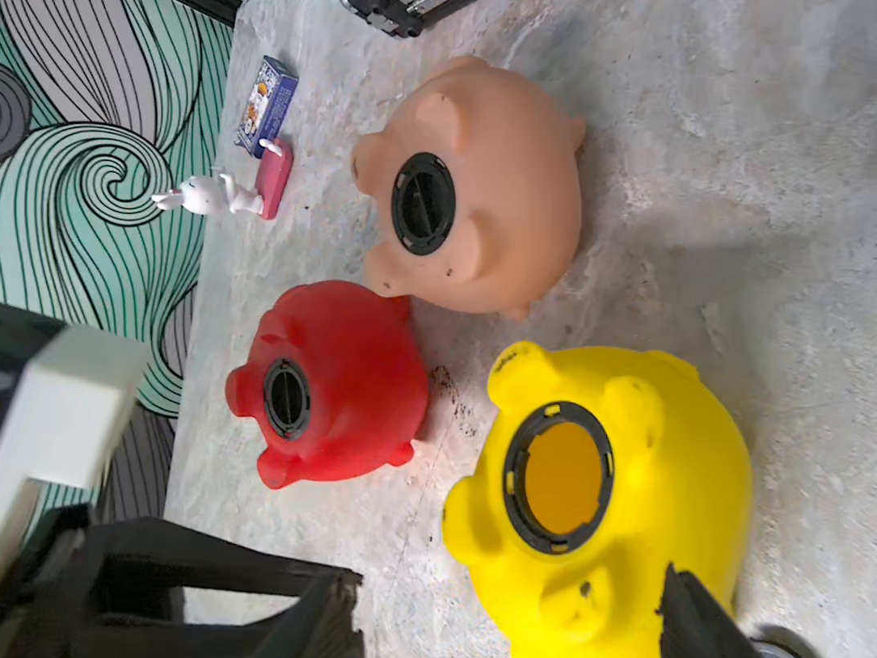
(1) How wide is the red piggy bank located at (327, 383), for grasping purposes in cm? Format: JSON
Solution: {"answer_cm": 11.8}
(2) Edge to edge, how wide is the peach-pink plastic piggy bank located at (468, 170) in cm? Format: JSON
Solution: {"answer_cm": 11.2}
(3) Compare the depth of the peach-pink plastic piggy bank located at (468, 170) and the red piggy bank located at (327, 383). Which is farther? Format: JSON
Solution: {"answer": "red piggy bank"}
(4) The peach-pink plastic piggy bank located at (468, 170) to the red piggy bank located at (327, 383), how far in cm? Format: JSON
Solution: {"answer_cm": 14.0}
